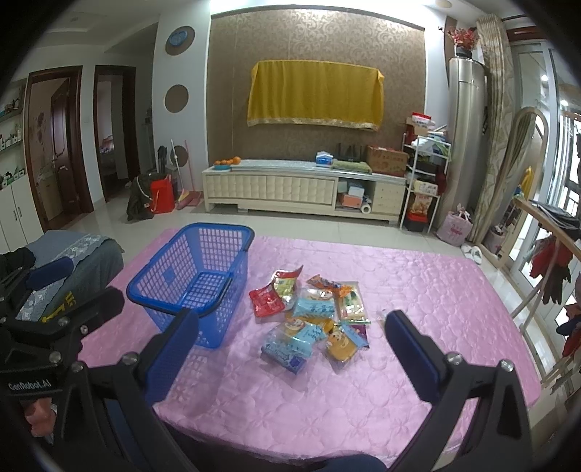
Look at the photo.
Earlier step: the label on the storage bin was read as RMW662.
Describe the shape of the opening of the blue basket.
The opening of the blue basket is roughly rectangular with rounded corners.
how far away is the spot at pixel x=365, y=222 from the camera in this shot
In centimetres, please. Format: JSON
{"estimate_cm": 174.5}
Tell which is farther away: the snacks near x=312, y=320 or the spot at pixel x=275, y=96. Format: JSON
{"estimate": "spot at pixel x=275, y=96"}
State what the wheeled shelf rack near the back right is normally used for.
It is normally used for storing items and moving them around.
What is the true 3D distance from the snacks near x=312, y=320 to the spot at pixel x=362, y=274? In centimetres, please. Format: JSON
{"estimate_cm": 21.2}
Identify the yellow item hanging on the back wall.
It is a piece of yellow fabric that looks like a short curtain.
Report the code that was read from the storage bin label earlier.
RMW662
